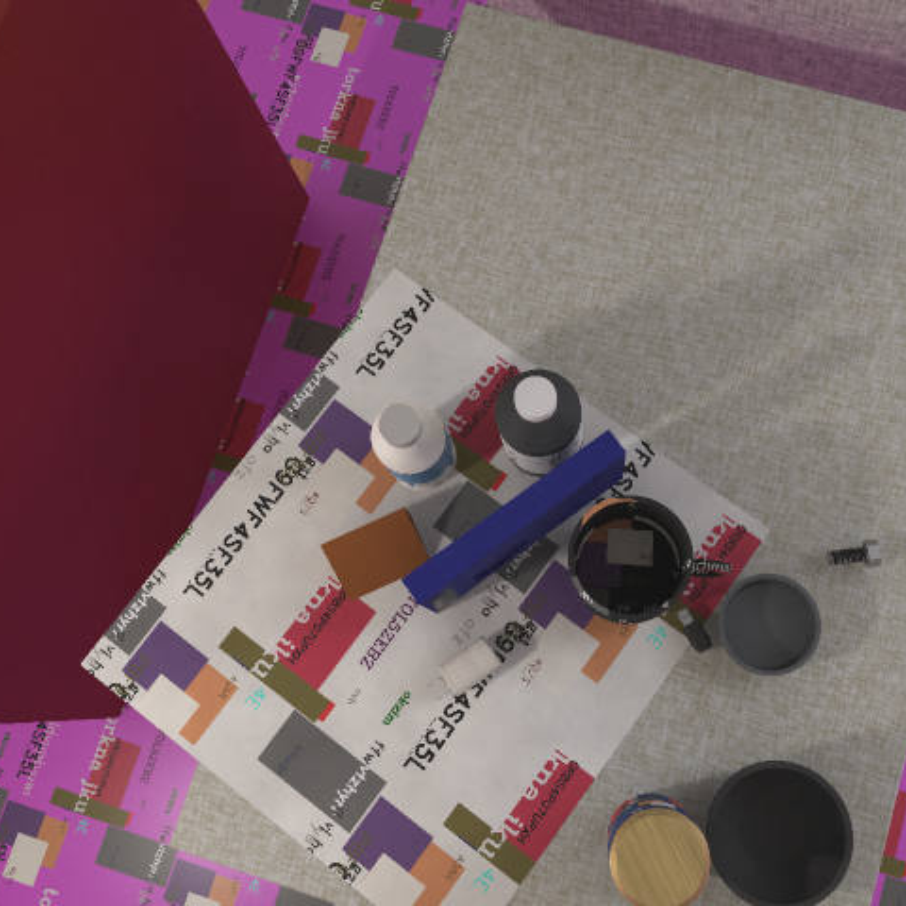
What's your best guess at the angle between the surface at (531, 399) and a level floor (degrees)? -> 0
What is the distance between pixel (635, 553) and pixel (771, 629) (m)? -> 0.12
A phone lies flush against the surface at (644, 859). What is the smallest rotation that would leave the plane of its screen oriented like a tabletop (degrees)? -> 0
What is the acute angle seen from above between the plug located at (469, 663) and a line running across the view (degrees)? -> 34
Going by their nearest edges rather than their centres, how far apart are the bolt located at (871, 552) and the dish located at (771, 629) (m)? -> 0.03
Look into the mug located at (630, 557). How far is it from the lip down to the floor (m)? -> 0.08
